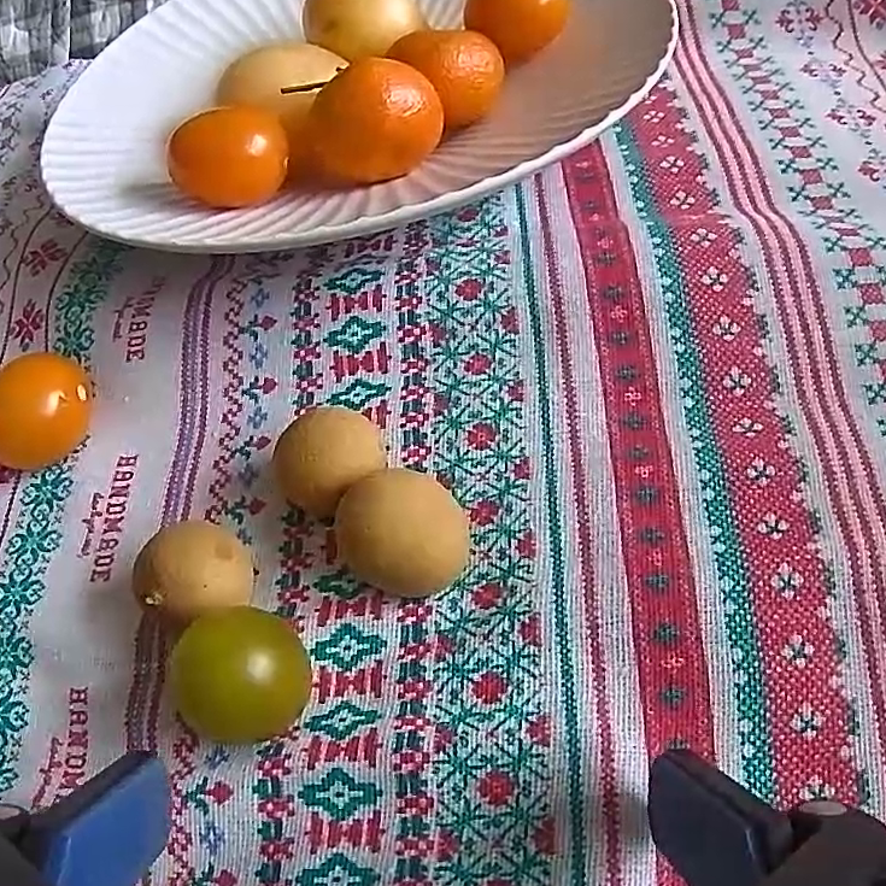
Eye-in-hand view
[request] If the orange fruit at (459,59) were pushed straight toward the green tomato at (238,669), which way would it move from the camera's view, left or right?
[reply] left
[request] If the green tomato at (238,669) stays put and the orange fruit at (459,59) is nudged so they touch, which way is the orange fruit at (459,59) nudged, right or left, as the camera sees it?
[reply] left
